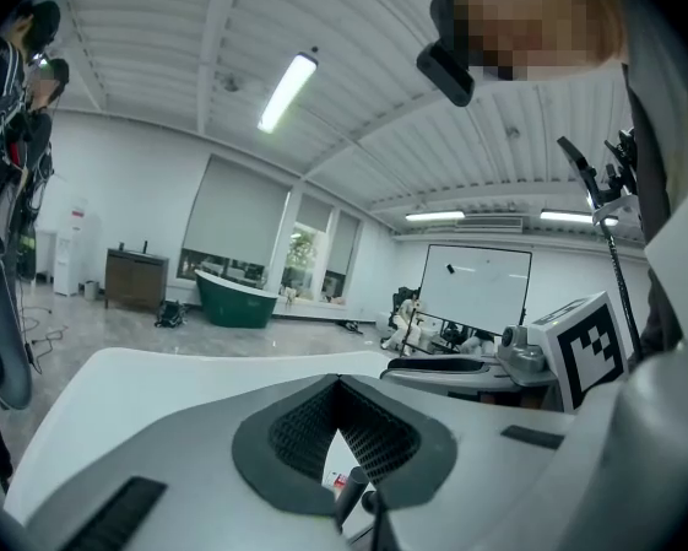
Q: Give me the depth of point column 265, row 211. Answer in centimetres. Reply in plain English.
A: Close to 311 centimetres.
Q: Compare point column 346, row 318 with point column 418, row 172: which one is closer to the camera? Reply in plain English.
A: Closer: point column 418, row 172
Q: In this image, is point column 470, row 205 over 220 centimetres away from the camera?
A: Yes
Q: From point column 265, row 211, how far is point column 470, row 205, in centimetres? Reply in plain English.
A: Approximately 372 centimetres.
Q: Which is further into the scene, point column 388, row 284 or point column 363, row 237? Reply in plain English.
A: Point column 388, row 284 sits farther back.
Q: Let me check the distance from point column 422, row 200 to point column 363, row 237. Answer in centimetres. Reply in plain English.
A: My estimate is 166 centimetres.
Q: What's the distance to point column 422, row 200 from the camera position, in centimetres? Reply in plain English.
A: 311 centimetres from the camera.
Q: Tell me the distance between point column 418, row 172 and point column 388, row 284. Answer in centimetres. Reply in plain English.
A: 315 centimetres or so.
